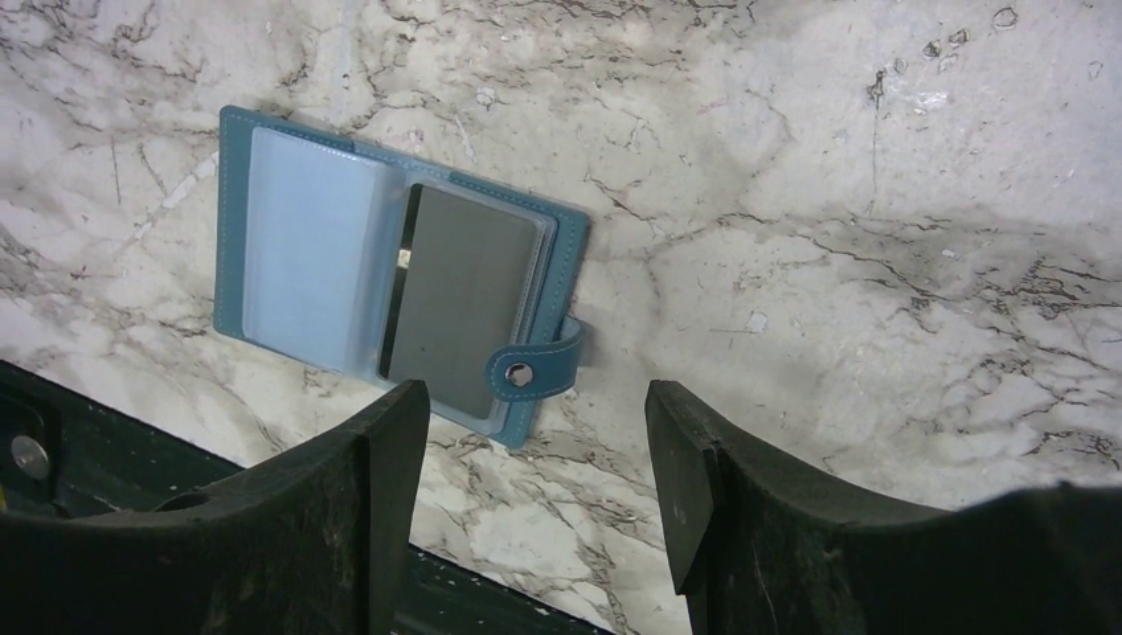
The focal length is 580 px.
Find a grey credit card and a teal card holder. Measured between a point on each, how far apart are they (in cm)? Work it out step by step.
Grey credit card: pixel (473, 245), depth: about 21.9 cm
Teal card holder: pixel (394, 271), depth: about 23.1 cm
Gap across the image: about 3.5 cm
Depth gap = 23.1 - 21.9 = 1.2 cm
Straight-line distance = sqrt(gap across the image^2 + depth gap^2) = sqrt(3.5^2 + 1.2^2) = 3.7 cm
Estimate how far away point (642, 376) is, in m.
0.226
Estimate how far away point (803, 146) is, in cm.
18.8
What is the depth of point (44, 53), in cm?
26.7
